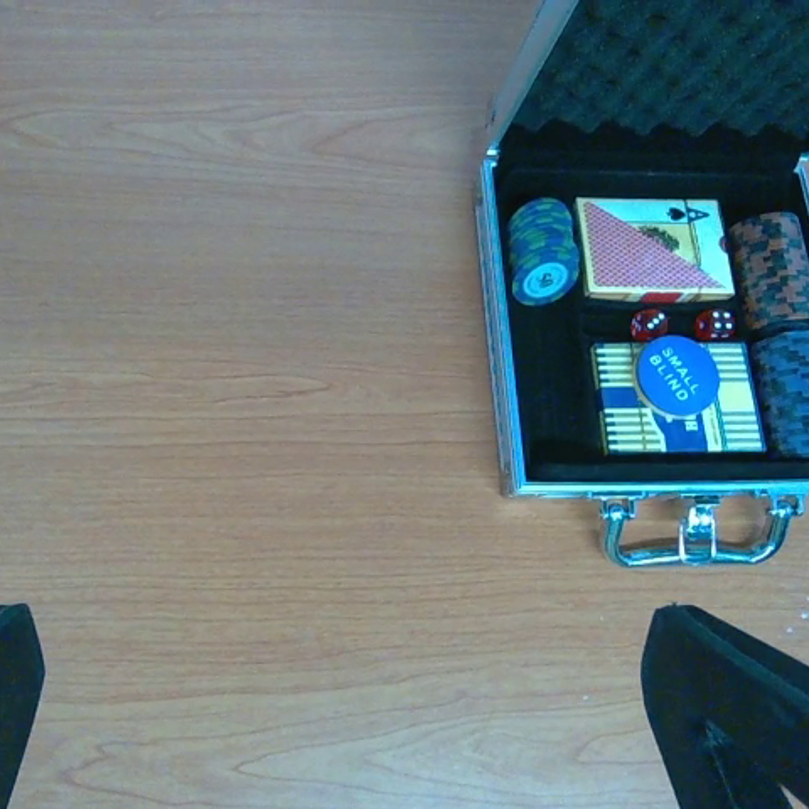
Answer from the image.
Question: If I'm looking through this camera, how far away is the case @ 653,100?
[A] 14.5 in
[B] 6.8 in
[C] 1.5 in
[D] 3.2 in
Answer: [A]

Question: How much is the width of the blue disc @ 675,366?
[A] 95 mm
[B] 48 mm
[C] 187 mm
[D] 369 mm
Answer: [B]

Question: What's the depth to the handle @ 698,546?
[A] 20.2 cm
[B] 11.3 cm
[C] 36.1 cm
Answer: [C]

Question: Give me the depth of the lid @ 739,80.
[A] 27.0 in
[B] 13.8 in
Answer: [B]

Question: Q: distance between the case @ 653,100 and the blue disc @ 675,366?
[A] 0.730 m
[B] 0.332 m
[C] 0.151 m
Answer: [C]

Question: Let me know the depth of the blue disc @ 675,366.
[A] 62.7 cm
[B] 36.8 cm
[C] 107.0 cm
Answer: [B]

